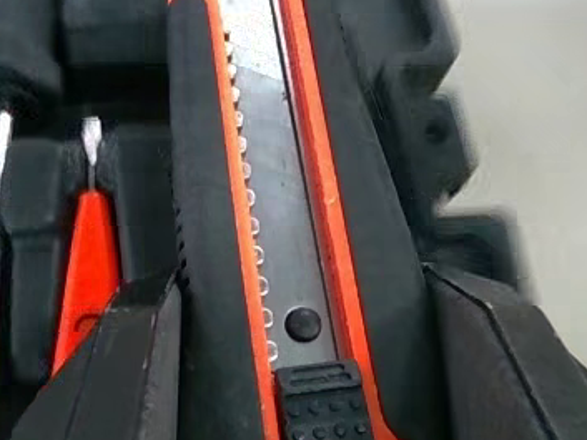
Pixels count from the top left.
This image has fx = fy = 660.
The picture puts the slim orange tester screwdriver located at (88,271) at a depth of 11.1 cm.
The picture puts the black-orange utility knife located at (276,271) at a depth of 10.8 cm.
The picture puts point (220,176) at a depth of 11.2 cm.
